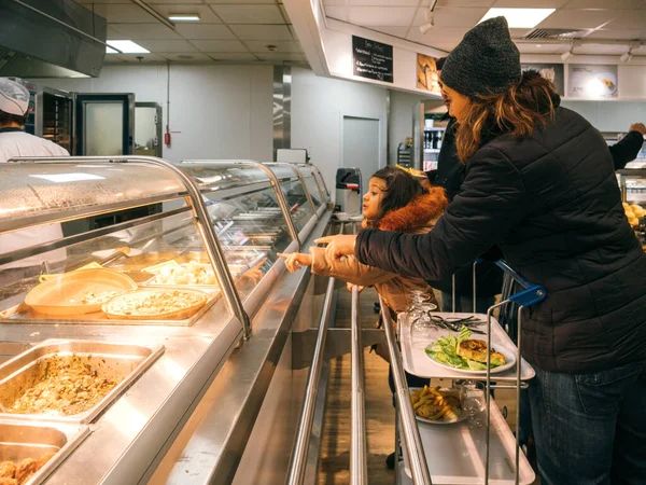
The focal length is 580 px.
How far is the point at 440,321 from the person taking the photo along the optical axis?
2146 mm

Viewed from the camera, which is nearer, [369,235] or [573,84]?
[369,235]

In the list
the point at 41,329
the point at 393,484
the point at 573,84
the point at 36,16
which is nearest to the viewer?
the point at 41,329

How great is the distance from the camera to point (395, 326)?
8.74ft

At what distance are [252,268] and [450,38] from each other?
20.8 ft

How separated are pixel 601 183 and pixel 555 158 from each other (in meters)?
0.15

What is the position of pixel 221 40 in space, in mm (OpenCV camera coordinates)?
(-1357, -2693, 7766)

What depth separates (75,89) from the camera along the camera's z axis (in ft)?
31.0

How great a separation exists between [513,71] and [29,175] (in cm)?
122

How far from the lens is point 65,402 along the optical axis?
4.55 ft

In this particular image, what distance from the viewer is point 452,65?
1.60 metres

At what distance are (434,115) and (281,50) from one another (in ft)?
8.24

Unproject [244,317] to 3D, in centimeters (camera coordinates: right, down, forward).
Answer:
(-26, 24, 190)

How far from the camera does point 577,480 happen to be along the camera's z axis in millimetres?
1627

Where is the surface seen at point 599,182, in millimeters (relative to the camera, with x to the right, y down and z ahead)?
(712, -154, 1501)

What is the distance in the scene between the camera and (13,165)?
1.41 m

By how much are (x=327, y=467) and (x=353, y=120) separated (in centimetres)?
823

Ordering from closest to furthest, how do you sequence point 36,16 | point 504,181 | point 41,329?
1. point 504,181
2. point 41,329
3. point 36,16

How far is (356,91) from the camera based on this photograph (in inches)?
408

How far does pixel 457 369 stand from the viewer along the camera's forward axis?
1683 mm

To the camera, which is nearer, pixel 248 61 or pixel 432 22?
pixel 432 22

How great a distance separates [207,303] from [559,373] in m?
1.14
